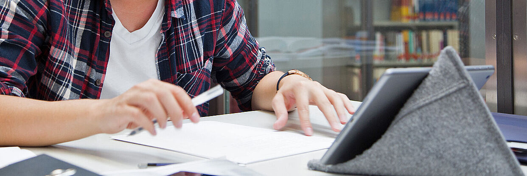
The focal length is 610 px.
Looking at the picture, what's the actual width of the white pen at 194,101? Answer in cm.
0.9 centimetres
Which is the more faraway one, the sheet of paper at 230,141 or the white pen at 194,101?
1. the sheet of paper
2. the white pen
1. the sheet of paper
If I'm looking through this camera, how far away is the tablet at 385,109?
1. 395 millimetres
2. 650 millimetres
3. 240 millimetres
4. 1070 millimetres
2. 650 millimetres
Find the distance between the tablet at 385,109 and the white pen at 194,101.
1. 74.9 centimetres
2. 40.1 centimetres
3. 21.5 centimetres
3. 21.5 centimetres
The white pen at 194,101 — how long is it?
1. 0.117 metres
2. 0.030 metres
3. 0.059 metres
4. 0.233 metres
1. 0.117 metres
